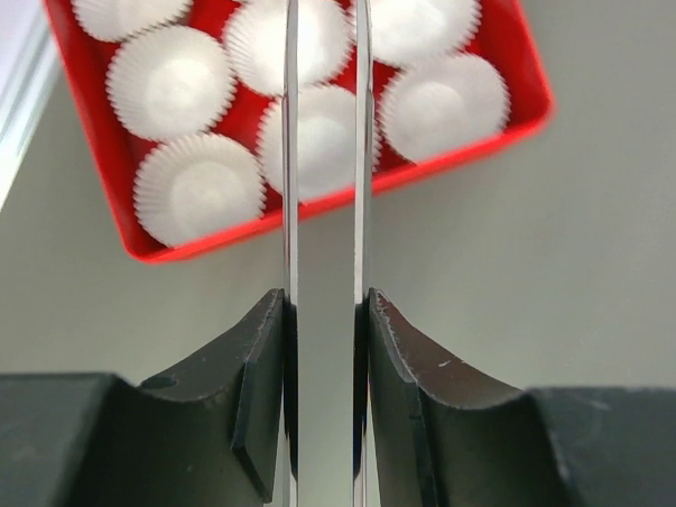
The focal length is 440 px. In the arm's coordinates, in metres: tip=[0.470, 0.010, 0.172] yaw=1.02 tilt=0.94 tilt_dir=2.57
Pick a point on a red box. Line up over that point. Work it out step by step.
Red box: at (505, 42)
Going straight down, the gripper lands at: (323, 288)
Gap right in the image ≈ 0.110 m
Gap up in the image ≈ 0.148 m
Image right, in the arm's axes = (cos(yaw), sin(yaw)) = (cos(1.02), sin(1.02)) = (0.523, 0.852)
Image up, in the arm's axes = (-sin(yaw), cos(yaw)) = (-0.852, 0.523)
Move = gap right × image right + gap up × image up = 0.110 × (0.523, 0.852) + 0.148 × (-0.852, 0.523) = (-0.069, 0.171) m
New position = tip + move = (0.470, 0.010) + (-0.069, 0.171) = (0.401, 0.181) m
Distance to move = √((-0.069)² + 0.171²) = 0.184 m
Already lined up (within 0.02 m)? 0.184 ≥ 0.02, so no
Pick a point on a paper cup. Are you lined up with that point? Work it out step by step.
Paper cup: at (172, 81)
Going straight down, the gripper lands at: (323, 288)
Gap right in the image ≈ -0.098 m
Gap up in the image ≈ 0.135 m
Image right, in the arm's axes = (cos(yaw), sin(yaw)) = (cos(1.02), sin(1.02)) = (0.523, 0.852)
Image up, in the arm's axes = (-sin(yaw), cos(yaw)) = (-0.852, 0.523)
Move = gap right × image right + gap up × image up = -0.098 × (0.523, 0.852) + 0.135 × (-0.852, 0.523) = (-0.166, -0.013) m
New position = tip + move = (0.470, 0.010) + (-0.166, -0.013) = (0.304, -0.003) m
Distance to move = √((-0.166)² + (-0.013)²) = 0.167 m
Lined up (within 0.02 m)? 0.167 ≥ 0.02, so no
